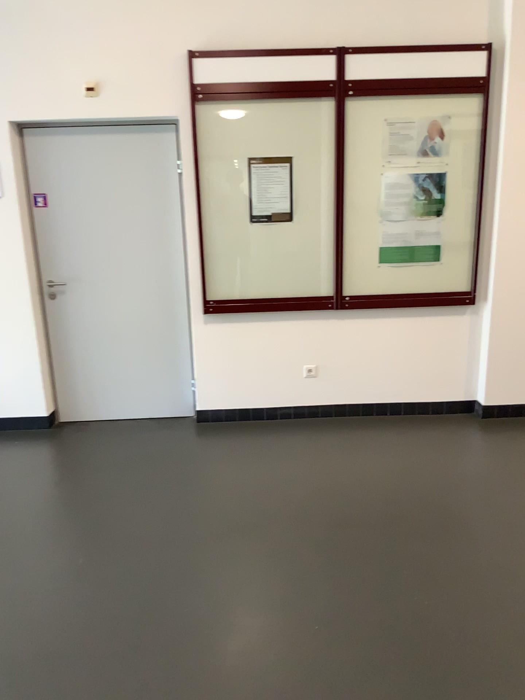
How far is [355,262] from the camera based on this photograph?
3.87 metres

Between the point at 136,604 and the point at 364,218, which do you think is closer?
the point at 136,604

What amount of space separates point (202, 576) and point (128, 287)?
7.11 feet

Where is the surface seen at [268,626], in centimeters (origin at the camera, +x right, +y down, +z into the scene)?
(2, 105, 215)

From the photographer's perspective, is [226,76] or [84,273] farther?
[84,273]

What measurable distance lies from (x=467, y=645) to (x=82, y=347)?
3035 millimetres

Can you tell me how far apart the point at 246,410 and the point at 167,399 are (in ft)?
1.92

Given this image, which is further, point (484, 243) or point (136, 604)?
point (484, 243)

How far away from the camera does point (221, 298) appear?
3.89 metres

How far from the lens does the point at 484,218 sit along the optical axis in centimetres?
379

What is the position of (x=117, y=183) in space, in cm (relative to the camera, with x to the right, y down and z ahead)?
(-94, -104, 381)

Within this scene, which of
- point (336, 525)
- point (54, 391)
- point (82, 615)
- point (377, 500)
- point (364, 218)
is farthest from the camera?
point (54, 391)

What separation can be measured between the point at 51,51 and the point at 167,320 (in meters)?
1.79

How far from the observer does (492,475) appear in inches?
127

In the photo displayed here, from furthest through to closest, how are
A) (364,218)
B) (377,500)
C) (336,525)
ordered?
(364,218), (377,500), (336,525)

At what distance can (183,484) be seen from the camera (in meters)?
3.25

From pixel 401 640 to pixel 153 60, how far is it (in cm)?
334

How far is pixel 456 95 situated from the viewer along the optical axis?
3.59 meters

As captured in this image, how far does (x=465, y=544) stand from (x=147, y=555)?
56.2 inches

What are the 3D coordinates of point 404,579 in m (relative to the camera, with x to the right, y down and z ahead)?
(0.59, 0.98, 2.38)

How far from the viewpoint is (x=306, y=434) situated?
3854 millimetres

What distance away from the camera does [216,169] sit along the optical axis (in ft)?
12.1

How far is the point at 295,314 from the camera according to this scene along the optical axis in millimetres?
3955
